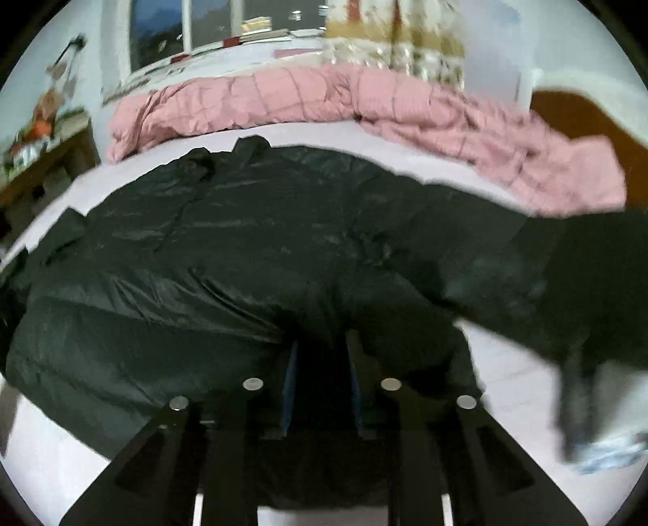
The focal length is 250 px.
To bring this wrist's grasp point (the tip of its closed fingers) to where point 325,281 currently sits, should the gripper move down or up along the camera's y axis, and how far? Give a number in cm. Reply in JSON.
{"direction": "up", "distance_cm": 3.0}

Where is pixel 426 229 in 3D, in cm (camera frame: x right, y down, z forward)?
(9.1, -3.8, 20.5)

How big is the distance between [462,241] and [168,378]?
0.238m

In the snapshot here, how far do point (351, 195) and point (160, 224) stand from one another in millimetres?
240

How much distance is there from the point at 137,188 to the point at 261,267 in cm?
33.4

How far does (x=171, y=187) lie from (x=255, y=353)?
1.036ft

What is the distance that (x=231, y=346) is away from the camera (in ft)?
0.501

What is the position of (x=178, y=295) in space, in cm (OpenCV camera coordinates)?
(-11.7, 1.8, 17.8)

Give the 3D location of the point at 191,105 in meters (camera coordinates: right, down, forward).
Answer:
(-0.431, -0.546, 0.593)

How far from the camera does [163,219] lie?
264mm

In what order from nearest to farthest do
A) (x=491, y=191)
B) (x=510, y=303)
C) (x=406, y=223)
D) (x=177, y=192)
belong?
(x=510, y=303) < (x=406, y=223) < (x=177, y=192) < (x=491, y=191)

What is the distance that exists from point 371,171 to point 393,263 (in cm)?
17.6

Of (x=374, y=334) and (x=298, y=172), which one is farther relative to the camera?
(x=298, y=172)

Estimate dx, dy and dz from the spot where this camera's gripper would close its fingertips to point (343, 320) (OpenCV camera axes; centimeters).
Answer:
(1.1, -0.6, 2.8)

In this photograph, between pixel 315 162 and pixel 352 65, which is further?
pixel 352 65

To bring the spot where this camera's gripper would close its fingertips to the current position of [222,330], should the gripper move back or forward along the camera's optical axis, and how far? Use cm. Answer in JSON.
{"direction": "forward", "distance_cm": 3.3}

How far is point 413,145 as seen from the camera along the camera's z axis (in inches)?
19.87

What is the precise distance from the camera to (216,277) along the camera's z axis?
0.186 metres

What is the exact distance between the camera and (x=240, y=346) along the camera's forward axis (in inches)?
6.03

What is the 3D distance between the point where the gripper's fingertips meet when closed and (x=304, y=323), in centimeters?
3.3

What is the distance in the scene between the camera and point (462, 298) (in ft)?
0.505

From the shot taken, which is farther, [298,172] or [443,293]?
[298,172]

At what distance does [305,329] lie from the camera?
0.157 m

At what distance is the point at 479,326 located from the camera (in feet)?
0.583

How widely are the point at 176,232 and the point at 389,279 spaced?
0.229 metres

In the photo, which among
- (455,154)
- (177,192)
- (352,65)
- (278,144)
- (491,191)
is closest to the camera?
(177,192)

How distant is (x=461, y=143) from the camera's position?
42.9 cm
